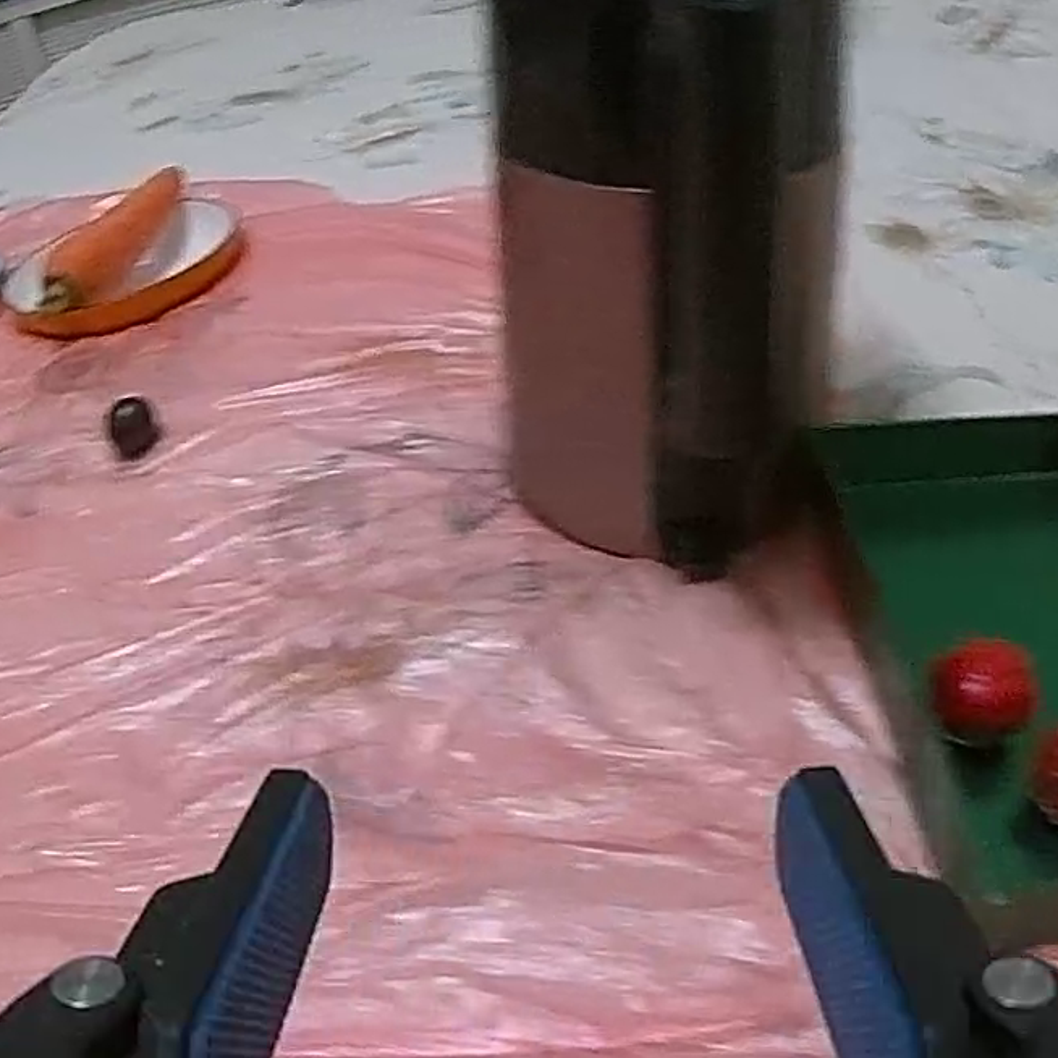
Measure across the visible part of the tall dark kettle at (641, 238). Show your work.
Actual size ≈ 12.2 cm
Opposite edges: (500, 242), (835, 234)
Apparent size = √((835 - 500)² + (242 - 234)²) = 335 px
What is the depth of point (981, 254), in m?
0.55
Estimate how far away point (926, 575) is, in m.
0.36
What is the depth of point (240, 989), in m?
0.08
